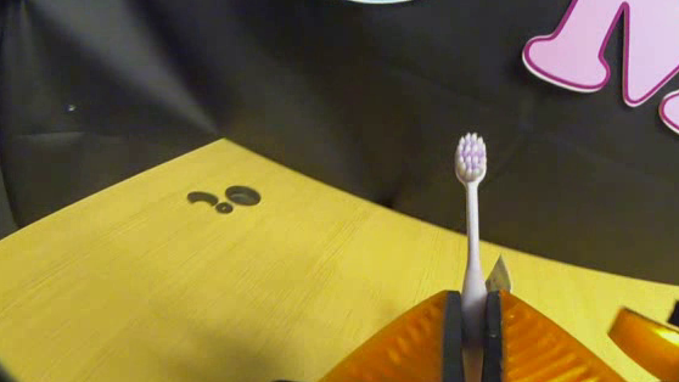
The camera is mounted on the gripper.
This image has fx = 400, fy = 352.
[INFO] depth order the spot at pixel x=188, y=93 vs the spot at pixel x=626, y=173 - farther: spot at pixel x=188, y=93
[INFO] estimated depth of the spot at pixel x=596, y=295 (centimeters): 48
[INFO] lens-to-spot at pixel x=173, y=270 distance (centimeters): 39
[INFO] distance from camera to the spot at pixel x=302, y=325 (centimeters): 38
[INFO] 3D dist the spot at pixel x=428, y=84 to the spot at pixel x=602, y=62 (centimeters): 22
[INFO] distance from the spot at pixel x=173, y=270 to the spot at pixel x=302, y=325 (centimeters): 15
